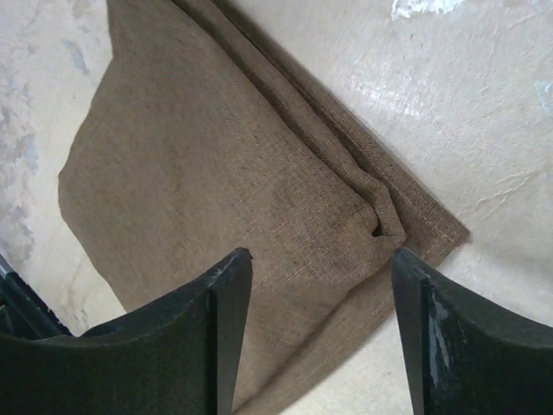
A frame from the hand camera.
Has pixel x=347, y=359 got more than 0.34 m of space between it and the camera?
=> No.
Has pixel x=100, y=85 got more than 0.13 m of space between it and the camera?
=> Yes.
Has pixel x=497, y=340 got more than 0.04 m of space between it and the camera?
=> Yes.
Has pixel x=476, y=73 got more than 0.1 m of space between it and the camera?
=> Yes.
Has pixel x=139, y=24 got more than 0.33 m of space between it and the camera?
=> No.
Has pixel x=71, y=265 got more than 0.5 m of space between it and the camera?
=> No.
